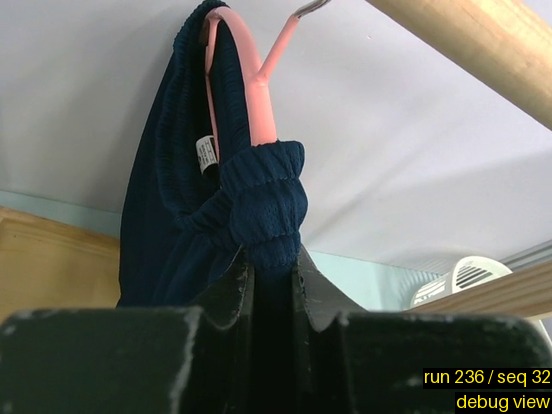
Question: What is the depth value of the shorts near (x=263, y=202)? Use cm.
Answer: The camera is 11.8 cm from the shorts near (x=263, y=202).

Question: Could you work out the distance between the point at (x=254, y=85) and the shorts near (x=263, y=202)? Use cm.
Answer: The distance is about 6.0 cm.

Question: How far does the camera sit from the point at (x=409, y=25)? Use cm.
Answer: Around 12.7 cm.

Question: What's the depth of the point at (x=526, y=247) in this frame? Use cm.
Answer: Roughly 85.0 cm from the viewpoint.

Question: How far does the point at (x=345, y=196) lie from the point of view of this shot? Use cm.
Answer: 60.0 cm or so.

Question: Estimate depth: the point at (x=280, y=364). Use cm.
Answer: Depth: 9.9 cm.

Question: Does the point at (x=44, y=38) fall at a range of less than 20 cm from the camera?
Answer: No.

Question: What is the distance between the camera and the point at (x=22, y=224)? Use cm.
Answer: Depth: 48.8 cm.

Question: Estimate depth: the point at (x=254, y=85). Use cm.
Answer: Roughly 14.8 cm from the viewpoint.

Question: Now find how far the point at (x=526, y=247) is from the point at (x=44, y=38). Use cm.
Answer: Roughly 104.6 cm in a straight line.

